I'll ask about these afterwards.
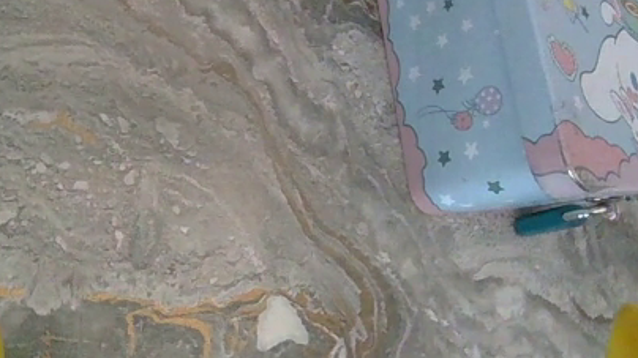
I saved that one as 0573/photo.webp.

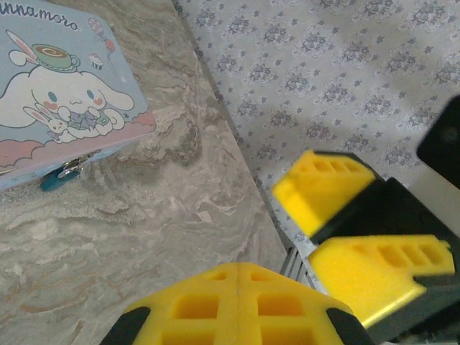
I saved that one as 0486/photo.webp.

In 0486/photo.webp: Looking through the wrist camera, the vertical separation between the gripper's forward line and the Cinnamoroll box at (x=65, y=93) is 3.3 centimeters up.
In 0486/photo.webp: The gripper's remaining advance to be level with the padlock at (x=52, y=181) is 14.9 centimeters.
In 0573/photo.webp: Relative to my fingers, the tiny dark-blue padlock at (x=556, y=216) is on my right.
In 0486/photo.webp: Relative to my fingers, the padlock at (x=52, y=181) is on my left.
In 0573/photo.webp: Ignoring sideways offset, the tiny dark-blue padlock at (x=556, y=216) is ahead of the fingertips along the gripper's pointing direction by 17.4 centimeters.
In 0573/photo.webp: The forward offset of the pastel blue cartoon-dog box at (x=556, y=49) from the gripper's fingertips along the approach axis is 14.7 centimeters.
